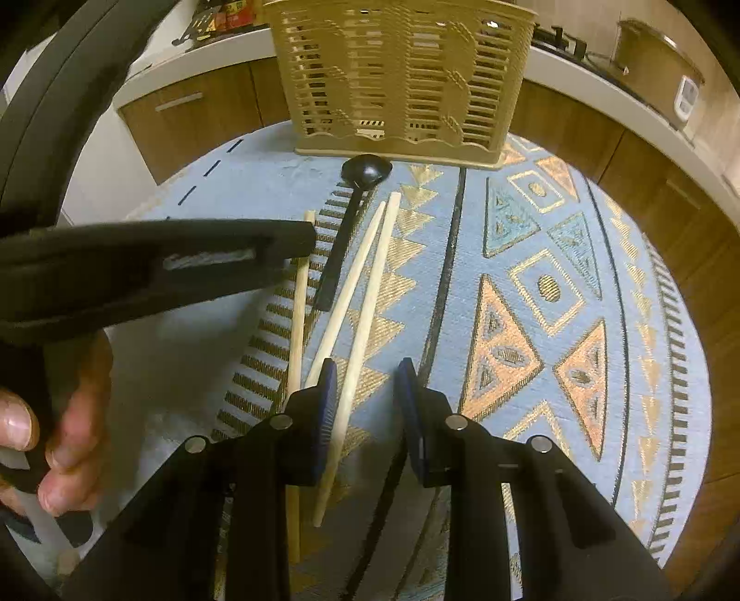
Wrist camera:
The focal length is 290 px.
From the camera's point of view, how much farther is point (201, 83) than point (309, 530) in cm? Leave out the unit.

22.9

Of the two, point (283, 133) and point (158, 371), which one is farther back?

point (283, 133)

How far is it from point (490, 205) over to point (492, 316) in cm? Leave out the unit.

9.1

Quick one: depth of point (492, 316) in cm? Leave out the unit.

14.2

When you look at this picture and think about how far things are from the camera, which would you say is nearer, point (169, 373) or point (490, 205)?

point (169, 373)

